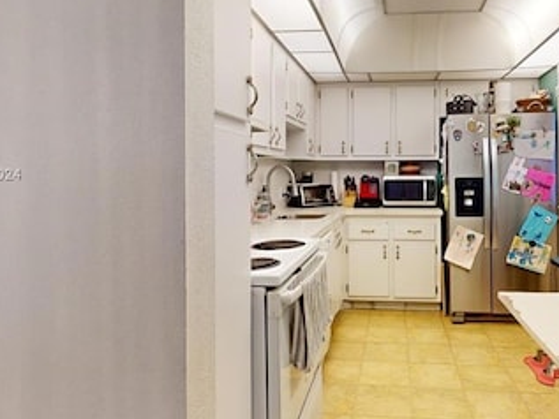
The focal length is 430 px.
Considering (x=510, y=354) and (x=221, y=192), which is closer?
(x=221, y=192)

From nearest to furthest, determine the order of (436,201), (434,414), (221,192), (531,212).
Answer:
1. (221,192)
2. (434,414)
3. (531,212)
4. (436,201)

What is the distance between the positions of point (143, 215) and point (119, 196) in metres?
0.06

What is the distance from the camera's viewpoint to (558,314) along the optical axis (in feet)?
3.97

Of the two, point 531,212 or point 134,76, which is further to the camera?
point 531,212

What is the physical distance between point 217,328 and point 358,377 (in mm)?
1888

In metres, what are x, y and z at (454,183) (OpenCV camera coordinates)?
(1.57, -0.23, 3.54)

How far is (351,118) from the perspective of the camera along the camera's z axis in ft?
13.8

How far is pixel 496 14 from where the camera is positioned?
8.84 ft

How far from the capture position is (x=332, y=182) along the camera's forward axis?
4.49 metres

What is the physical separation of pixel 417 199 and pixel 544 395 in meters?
2.04

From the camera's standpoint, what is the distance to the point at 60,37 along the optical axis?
0.81 m

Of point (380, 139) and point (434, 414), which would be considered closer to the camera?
point (434, 414)

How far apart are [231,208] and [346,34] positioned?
95.1 inches

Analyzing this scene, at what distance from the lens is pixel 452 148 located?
352 cm

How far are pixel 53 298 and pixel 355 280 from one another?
10.7 ft

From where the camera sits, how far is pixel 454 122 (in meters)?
3.50

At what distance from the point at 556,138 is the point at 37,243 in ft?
12.1

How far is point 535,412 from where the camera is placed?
6.97ft

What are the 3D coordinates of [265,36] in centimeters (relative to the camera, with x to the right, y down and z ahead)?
(-6, -107, 258)

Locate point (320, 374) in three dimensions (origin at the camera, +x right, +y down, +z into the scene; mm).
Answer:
(241, 845, 2278)

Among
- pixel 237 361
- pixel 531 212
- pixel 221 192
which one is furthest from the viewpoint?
pixel 531 212

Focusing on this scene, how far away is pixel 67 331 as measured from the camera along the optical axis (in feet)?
2.83
